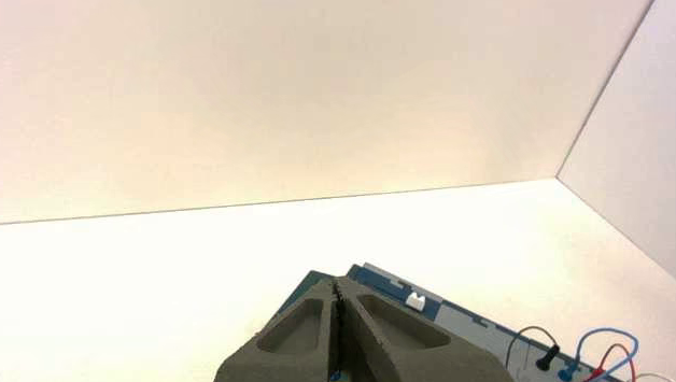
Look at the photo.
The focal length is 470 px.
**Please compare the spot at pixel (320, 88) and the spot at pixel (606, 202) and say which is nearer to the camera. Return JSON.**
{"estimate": "spot at pixel (320, 88)"}

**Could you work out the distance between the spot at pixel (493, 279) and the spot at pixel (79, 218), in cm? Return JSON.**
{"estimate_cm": 62.0}

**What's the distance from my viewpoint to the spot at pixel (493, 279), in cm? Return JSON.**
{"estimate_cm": 71.1}

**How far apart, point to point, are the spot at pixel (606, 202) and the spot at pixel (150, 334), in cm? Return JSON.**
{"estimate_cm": 82.5}

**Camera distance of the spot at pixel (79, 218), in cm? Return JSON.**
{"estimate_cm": 65.2}

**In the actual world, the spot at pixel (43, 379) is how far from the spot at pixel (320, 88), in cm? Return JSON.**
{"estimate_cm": 49.7}

